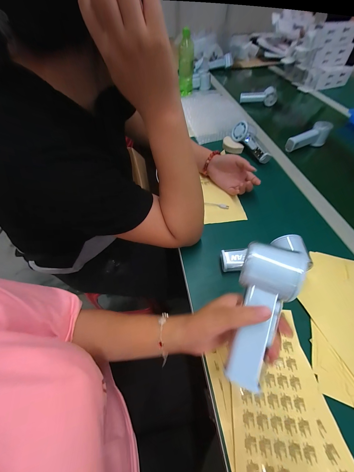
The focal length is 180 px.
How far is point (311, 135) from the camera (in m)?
0.579
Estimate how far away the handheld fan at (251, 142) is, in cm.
56.3
